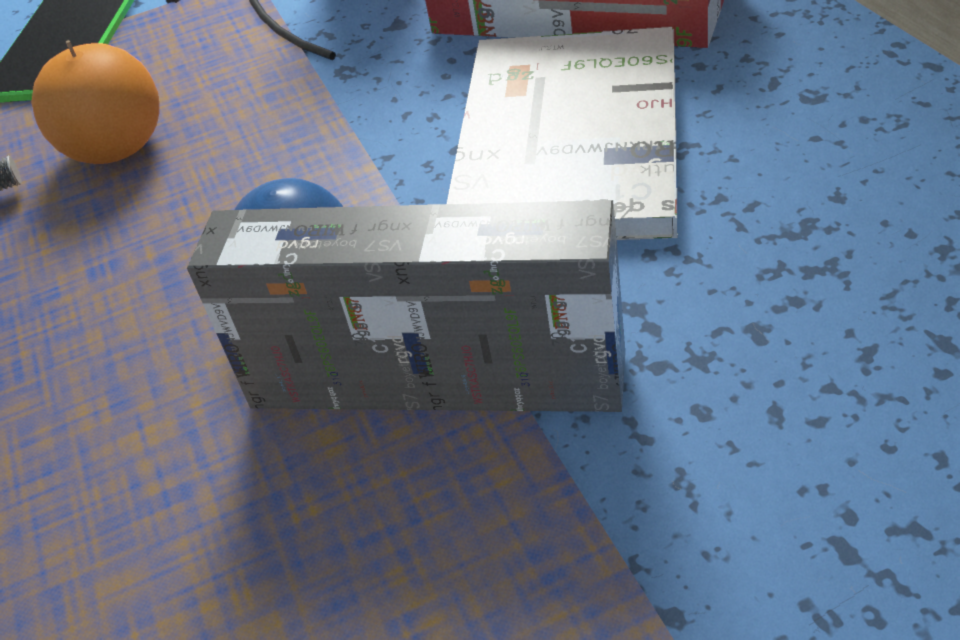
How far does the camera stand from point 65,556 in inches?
20.07

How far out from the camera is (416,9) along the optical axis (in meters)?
0.81

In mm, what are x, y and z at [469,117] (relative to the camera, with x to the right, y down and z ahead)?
(-6, -122, 679)

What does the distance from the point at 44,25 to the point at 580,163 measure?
0.46 metres

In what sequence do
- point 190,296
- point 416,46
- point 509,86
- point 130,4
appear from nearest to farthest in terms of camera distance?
point 190,296, point 509,86, point 416,46, point 130,4

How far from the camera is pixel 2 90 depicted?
2.602 feet

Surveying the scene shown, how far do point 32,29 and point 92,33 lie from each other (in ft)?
0.18

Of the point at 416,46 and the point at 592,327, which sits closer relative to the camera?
the point at 592,327

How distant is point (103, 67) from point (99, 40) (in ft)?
0.53

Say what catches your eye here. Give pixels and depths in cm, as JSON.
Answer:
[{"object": "book", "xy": [574, 126], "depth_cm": 65.7}]

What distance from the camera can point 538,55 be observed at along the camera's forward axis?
2.345ft

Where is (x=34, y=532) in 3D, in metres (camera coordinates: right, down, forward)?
(-0.207, 0.099, 0.522)

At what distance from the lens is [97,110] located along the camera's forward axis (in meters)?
0.68

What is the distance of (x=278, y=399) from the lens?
548 mm

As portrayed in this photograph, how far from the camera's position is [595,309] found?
47.4 cm

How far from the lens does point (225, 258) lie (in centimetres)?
48.8

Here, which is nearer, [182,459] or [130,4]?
[182,459]

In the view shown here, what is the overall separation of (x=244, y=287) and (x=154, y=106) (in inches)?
10.41
